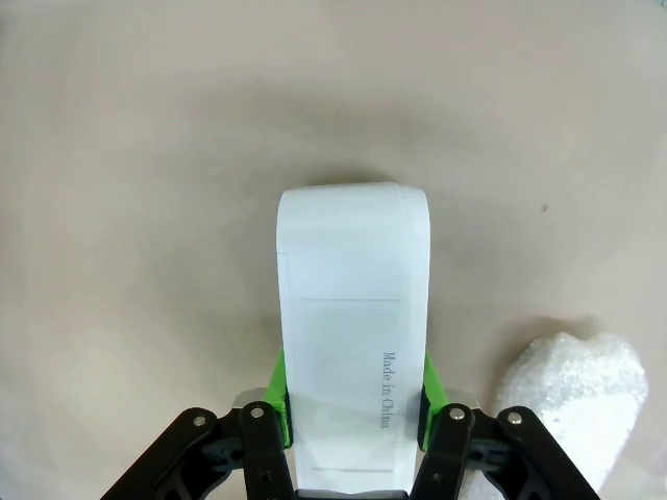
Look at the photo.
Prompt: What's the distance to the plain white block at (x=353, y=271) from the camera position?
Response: 105 mm

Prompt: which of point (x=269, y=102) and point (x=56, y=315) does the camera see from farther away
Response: point (x=56, y=315)

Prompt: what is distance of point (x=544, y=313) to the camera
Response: 178 mm

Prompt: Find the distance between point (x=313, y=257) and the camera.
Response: 106 mm

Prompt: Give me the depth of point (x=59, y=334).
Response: 219 mm

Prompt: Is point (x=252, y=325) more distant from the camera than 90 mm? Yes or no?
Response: yes

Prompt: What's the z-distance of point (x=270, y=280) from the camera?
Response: 192 mm

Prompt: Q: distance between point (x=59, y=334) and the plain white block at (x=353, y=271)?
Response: 230 mm

